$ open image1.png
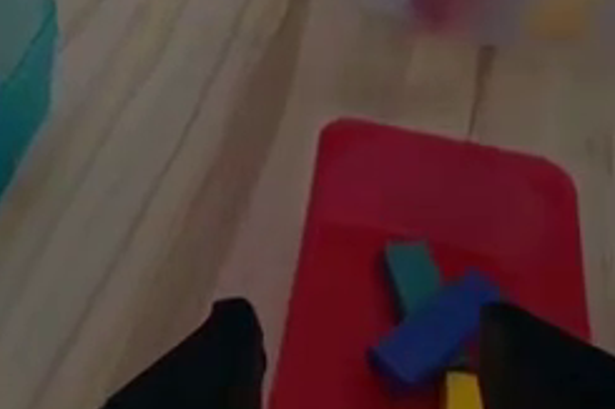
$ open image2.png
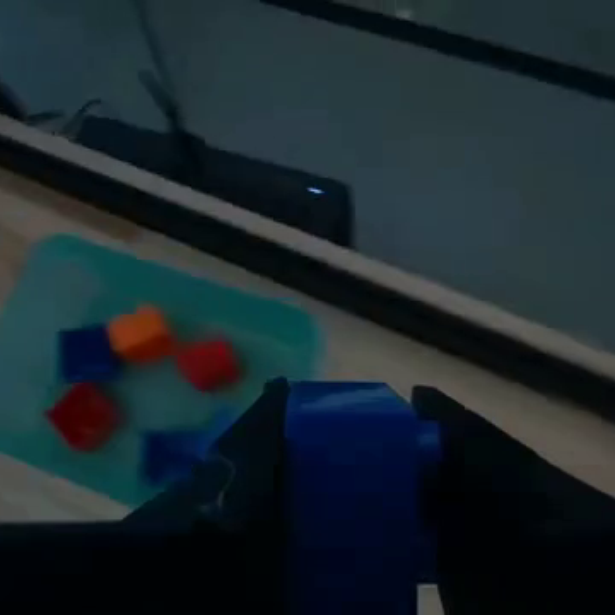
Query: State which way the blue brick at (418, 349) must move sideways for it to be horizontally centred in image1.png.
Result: left
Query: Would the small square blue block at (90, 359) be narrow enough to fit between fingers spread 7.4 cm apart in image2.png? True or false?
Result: true
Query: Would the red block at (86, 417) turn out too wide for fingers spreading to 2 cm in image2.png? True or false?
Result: true
